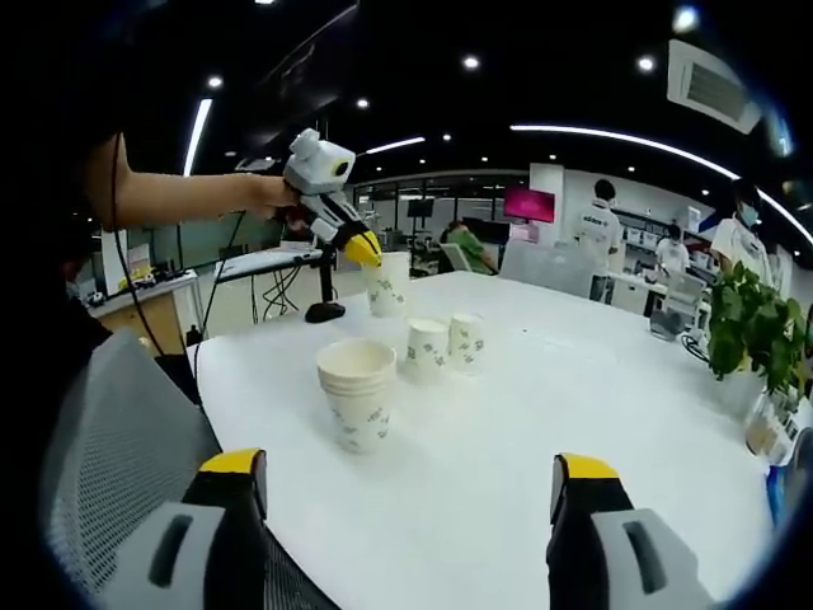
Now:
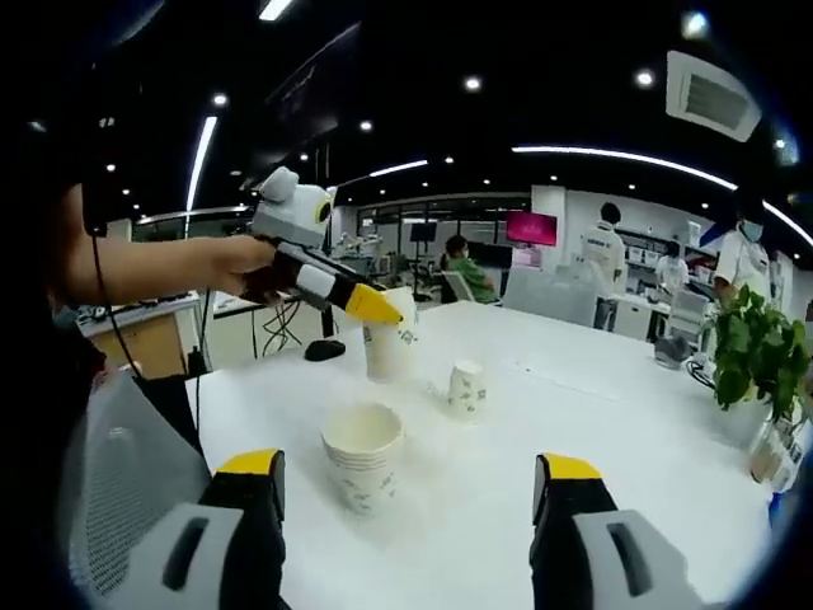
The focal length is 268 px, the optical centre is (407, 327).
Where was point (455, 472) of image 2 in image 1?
[453, 418]
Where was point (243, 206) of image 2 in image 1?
hidden
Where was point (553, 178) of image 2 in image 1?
[551, 157]
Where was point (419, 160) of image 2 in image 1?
[416, 137]
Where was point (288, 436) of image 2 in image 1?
[285, 390]
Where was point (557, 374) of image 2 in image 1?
[553, 336]
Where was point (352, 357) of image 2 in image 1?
[352, 319]
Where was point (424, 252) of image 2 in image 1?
[421, 227]
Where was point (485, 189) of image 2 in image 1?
[483, 167]
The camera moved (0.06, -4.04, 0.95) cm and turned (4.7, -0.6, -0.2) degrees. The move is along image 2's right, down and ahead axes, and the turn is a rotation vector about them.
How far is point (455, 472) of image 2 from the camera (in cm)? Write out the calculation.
Match in image 1: (453, 418)
Lens distortion: too large to triangulate
Depth by eye ≈ 29.1 cm
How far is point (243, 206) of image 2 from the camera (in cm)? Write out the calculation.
Match in image 1: hidden, so can't triangulate
Depth by eye ≈ 473.5 cm
